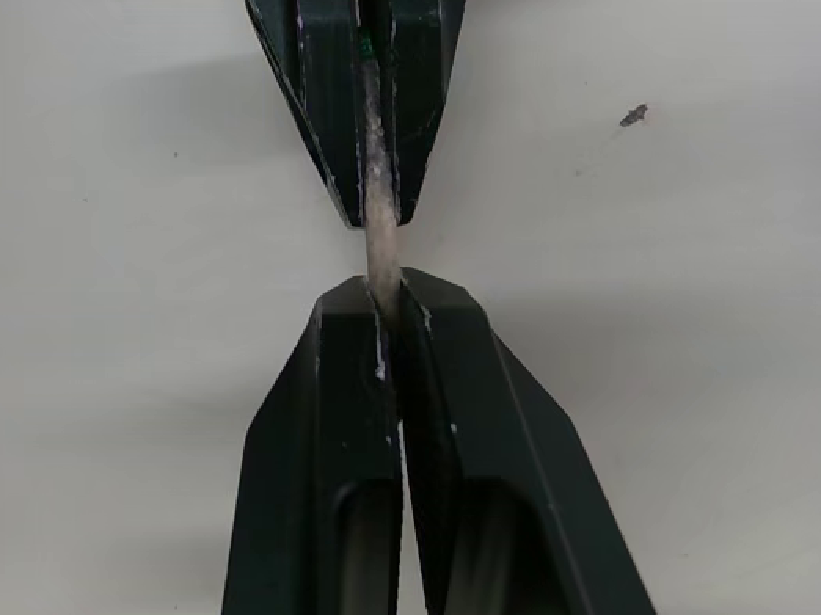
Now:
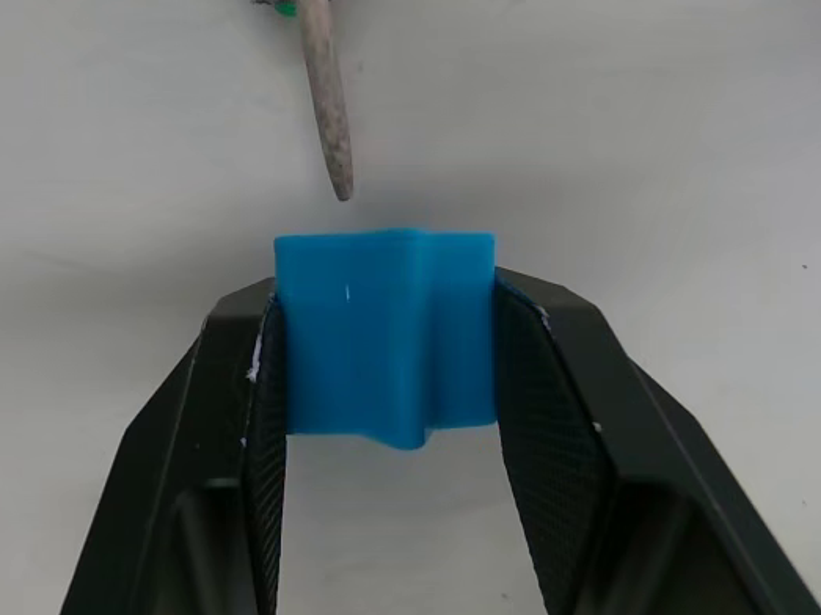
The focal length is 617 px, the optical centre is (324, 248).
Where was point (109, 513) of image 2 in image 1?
on the gripper
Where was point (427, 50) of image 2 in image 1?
[500, 219]
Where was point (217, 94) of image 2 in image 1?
[320, 261]
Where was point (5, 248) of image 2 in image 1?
[144, 392]
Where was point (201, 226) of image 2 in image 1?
hidden
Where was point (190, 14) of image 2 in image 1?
[298, 194]
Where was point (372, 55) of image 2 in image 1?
[452, 225]
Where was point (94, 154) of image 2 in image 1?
[219, 312]
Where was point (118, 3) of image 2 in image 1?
[240, 187]
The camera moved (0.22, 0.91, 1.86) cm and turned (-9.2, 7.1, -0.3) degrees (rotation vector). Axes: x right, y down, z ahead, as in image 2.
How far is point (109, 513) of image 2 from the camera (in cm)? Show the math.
Same point in image 1: it moves with the camera, so can't triangulate
Depth by eye ≈ 5.8 cm
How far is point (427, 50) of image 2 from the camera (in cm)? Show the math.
Same point in image 1: (500, 219)
Lens distortion: small
Without the rotation = (500, 219) rotated by (9.2, -7.1, 0.3) degrees = (423, 121)
Disparity in y = 121 - 50 = 71 px
Pixels from centre = 121 - 248 = -127 px
Depth = (focal length × move down - pixels from centre × move ahead) / disparity = (617 × 0.91 - (-127) × 1.86) / 71 = (561.47 - (-236.22)) / 71 = 797.69 / 71 = 11.2 cm
